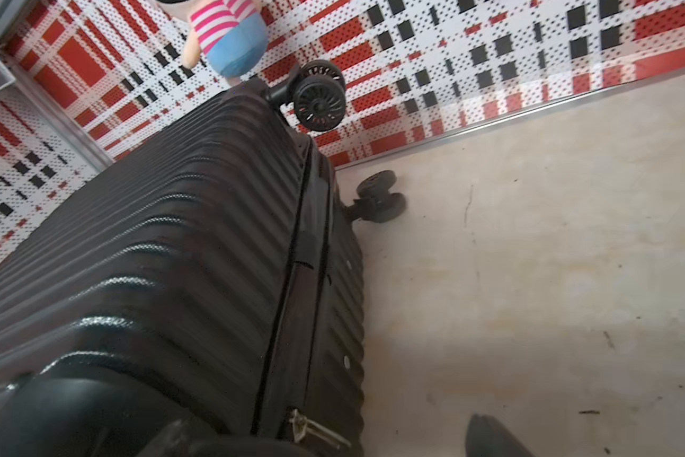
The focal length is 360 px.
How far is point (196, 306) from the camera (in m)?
0.175
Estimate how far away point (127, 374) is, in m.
0.141
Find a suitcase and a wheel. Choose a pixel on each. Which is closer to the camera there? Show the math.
Suitcase: pixel (177, 298), depth ≈ 17.0 cm
Wheel: pixel (319, 97), depth ≈ 33.9 cm
Depths: 17.0 < 33.9
Closer to the camera: suitcase
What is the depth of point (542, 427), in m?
0.239
